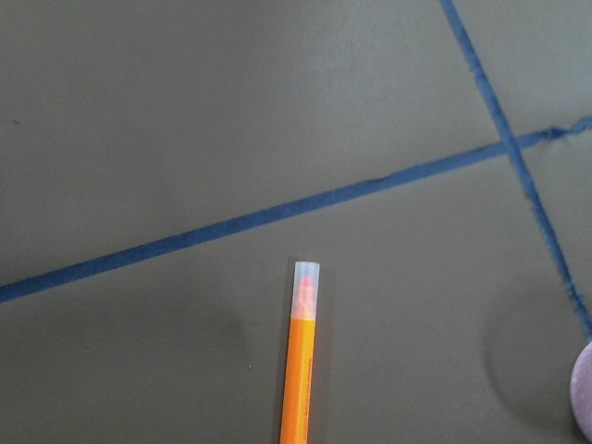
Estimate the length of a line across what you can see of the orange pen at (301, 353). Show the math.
Real span ≈ 1.6 cm
Endpoints: (287, 352), (312, 354)
Apparent span = √((312 − 287)² + (354 − 352)²) = 25 px
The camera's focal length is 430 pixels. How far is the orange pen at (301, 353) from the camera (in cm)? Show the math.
Distance from the camera = focal length × real span ÷ apparent span = 430 × 1.6 ÷ 25 = 27.5 cm
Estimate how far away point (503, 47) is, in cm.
32.2
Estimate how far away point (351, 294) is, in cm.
27.9
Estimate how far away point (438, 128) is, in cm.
30.6
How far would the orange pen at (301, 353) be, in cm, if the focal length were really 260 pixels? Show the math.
Distance from the camera = focal length × real span ÷ apparent span = 260 × 1.6 ÷ 25 = 16.6 cm
